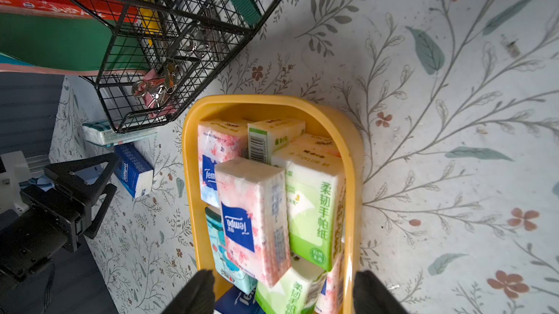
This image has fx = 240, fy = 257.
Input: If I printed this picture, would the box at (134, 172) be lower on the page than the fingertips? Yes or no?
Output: No
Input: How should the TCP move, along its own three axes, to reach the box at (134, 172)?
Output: 24.0 cm left, 11.3 cm down and 25.3 cm forward
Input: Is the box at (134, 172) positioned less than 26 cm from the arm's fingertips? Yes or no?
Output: No
